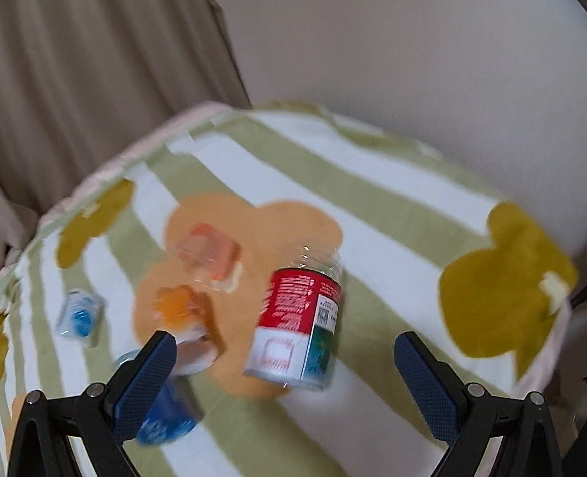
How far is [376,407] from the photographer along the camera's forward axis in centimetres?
17.4

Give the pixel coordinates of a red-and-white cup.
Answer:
(300, 323)

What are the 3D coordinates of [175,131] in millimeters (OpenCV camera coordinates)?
(-351, -331, 680)

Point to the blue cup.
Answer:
(166, 424)

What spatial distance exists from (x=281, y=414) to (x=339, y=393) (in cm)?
5.4

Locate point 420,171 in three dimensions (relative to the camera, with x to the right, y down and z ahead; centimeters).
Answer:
(18.1, -9.9, 33.3)

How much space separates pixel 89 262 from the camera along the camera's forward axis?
1.133 feet

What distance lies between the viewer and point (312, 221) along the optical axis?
30.9 centimetres

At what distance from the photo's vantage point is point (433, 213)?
28.0 centimetres

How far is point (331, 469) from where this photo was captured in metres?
0.146

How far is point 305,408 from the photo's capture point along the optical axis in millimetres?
185

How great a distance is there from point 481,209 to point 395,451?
0.282m

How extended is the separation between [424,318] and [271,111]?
424 mm

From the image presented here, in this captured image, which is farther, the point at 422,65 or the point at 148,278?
the point at 422,65

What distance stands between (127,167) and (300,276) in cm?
63.3

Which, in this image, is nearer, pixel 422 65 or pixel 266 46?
pixel 422 65

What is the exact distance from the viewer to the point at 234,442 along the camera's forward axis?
0.172m

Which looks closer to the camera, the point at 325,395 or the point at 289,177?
the point at 325,395

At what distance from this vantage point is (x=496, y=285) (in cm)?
19.3
